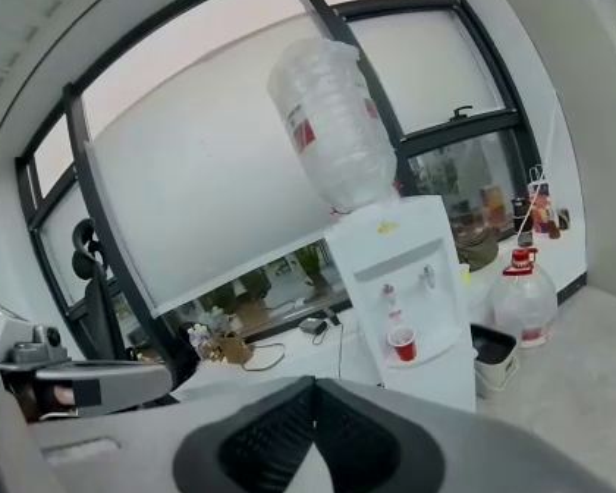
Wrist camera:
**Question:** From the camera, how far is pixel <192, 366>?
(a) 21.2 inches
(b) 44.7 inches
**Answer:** (b)

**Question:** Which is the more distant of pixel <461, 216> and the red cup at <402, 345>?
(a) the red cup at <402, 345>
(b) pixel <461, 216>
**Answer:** (b)

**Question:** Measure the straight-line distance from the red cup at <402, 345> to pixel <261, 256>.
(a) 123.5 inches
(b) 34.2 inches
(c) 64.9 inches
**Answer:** (b)

